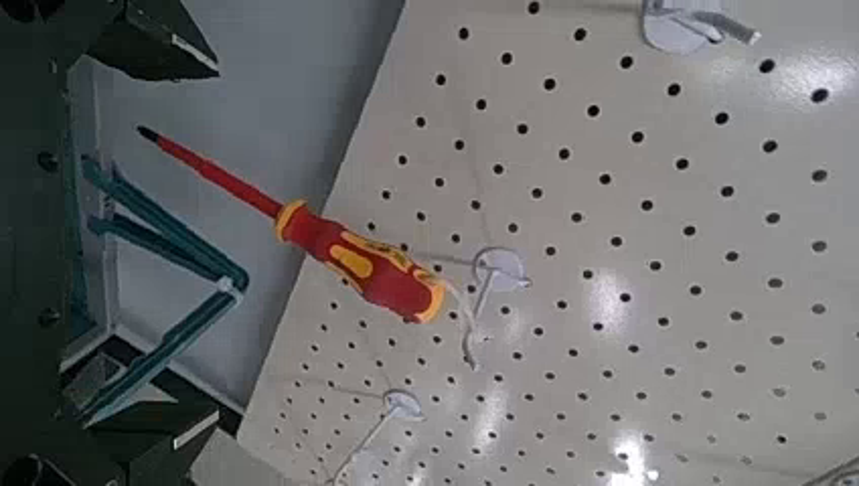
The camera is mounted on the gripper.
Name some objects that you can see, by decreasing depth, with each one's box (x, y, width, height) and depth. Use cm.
- white pegboard hook: [328, 389, 97, 97]; 39.4 cm
- white pegboard hook: [448, 247, 83, 124]; 30.5 cm
- white pegboard: [241, 0, 618, 486]; 26.0 cm
- red yellow screwdriver: [138, 126, 308, 198]; 22.9 cm

